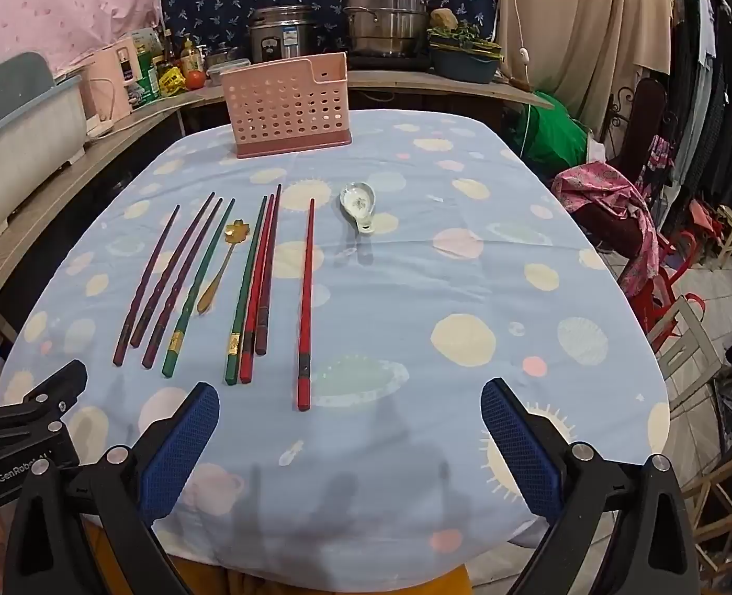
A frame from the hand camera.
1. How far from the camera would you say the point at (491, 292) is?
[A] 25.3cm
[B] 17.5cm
[A]
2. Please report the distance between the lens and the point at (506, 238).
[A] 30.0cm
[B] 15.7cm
[A]
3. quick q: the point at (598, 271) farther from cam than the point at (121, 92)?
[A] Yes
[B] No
[B]
